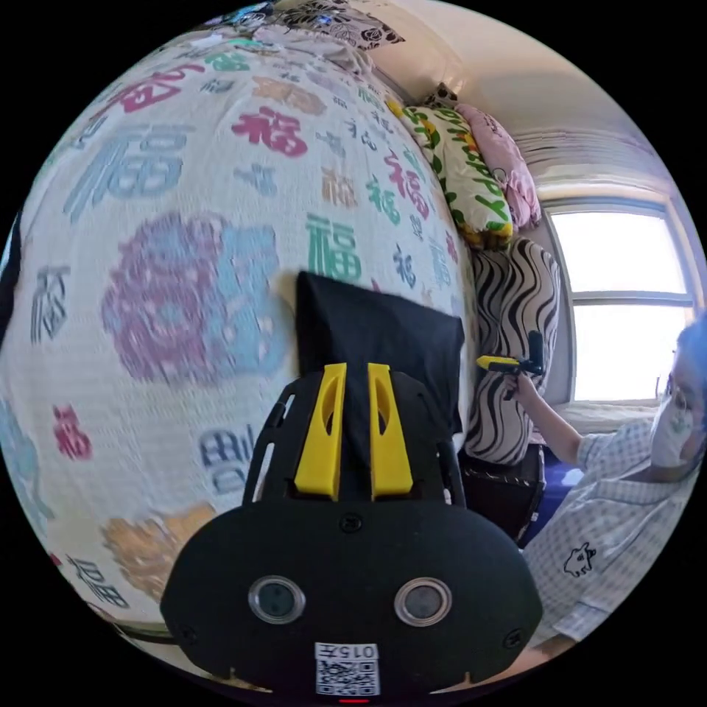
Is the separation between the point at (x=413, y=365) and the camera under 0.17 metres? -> No
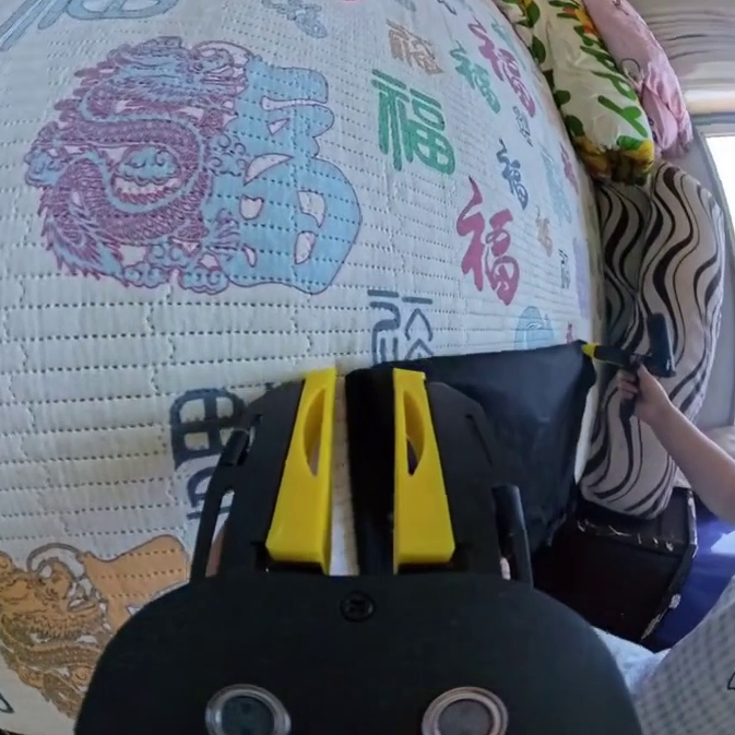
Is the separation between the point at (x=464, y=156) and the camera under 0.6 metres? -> Yes
